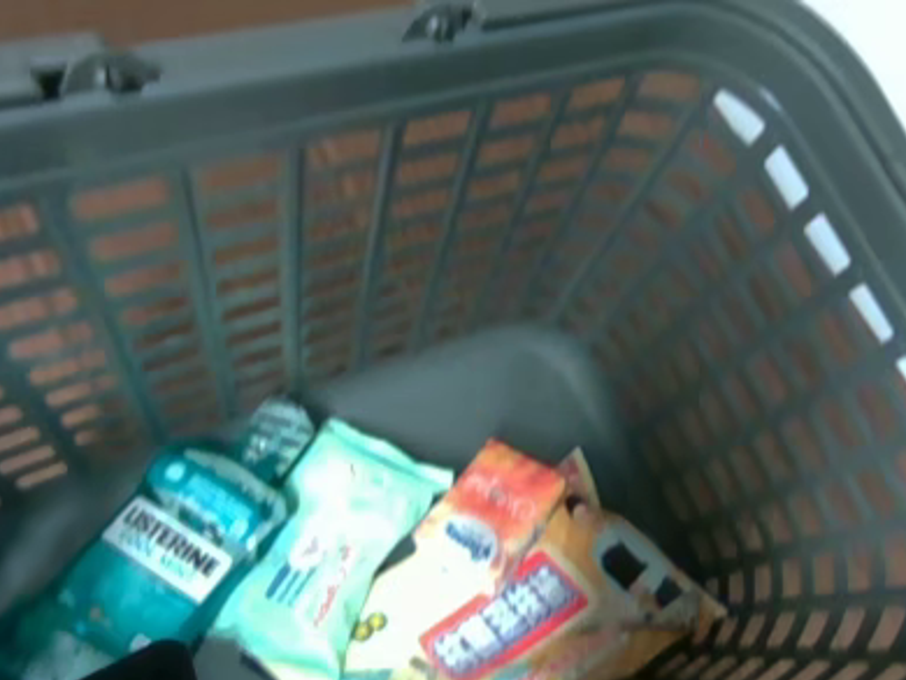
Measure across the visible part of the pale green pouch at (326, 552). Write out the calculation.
True span ≈ 12.6 cm
Endpoints: (263, 660), (390, 444)
Apparent span = √((390 - 263)² + (660 - 444)²) = 251 px
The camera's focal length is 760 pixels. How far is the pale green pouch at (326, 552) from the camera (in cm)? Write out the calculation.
Distance from the camera = focal length · true span / apparent span = 760 · 12.6 / 251 = 38.2 cm
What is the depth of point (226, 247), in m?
0.273
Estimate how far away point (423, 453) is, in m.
0.445
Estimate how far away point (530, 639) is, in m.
0.386
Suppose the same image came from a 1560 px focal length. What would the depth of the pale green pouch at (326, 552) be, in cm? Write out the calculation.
Distance from the camera = focal length · true span / apparent span = 1560 · 12.6 / 251 = 78.3 cm
